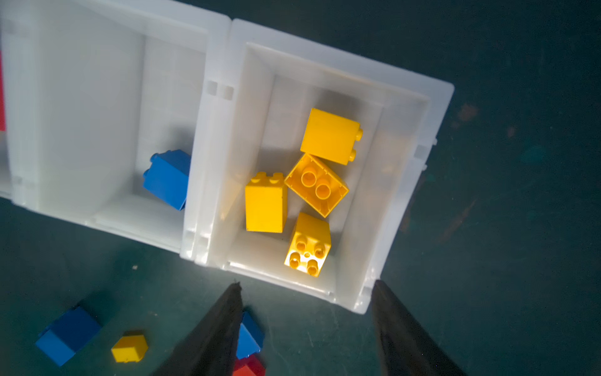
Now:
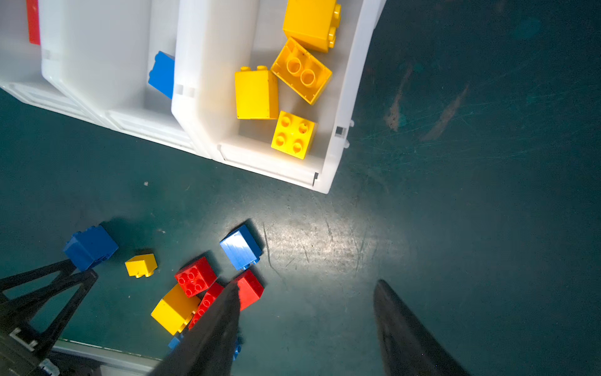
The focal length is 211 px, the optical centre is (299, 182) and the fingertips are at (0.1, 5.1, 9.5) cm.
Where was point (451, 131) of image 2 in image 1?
[458, 237]
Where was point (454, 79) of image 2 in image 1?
[463, 192]
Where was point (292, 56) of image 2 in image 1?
[308, 169]
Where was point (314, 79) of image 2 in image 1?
[329, 194]
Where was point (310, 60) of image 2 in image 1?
[327, 175]
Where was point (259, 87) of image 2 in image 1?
[273, 203]
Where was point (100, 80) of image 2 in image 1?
[82, 189]
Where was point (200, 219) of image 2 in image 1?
[198, 305]
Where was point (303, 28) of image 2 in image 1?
[323, 152]
